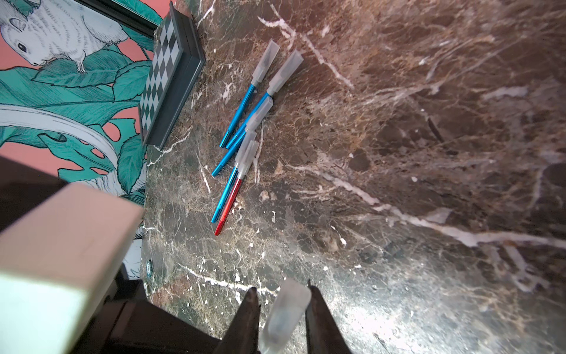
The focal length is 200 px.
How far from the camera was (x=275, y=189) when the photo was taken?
8.51 inches

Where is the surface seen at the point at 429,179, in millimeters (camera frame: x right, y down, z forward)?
(94, -2, 125)

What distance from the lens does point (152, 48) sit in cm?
59.9

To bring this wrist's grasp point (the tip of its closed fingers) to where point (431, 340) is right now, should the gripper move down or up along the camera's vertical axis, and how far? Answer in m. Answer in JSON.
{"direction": "down", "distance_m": 0.040}

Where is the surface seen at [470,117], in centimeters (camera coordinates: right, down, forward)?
(10.9, -3.4, 11.3)

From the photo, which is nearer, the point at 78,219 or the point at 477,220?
the point at 78,219

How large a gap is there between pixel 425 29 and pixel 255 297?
0.180m

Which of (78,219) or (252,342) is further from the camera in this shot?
(252,342)

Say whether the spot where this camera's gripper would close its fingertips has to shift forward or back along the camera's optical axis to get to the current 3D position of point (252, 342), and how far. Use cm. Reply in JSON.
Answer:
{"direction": "back", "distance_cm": 2.3}

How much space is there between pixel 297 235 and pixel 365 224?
6.7 cm

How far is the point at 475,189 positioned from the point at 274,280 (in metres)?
0.180

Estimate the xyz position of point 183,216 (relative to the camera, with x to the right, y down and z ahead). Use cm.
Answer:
(-18.5, 6.1, 37.9)

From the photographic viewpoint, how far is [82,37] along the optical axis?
495 mm

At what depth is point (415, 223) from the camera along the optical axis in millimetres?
129

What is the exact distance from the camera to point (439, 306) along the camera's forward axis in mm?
120

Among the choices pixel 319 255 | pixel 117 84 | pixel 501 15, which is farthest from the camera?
pixel 117 84

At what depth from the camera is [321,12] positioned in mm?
184

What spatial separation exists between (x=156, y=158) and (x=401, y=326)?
1.851 ft

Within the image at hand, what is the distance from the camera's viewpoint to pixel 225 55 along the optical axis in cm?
29.6

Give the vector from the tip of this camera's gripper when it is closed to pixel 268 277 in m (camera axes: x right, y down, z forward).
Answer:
(-0.013, 0.047, 0.123)

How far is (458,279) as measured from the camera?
11.4cm

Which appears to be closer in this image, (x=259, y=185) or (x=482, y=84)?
(x=482, y=84)

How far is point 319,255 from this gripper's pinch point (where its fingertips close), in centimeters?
8.8

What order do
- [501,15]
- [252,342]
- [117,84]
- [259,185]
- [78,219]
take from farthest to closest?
[117,84]
[259,185]
[501,15]
[252,342]
[78,219]

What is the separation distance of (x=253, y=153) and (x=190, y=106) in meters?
0.222

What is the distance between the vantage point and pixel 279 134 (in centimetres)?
21.6

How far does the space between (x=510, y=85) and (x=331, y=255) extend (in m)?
0.146
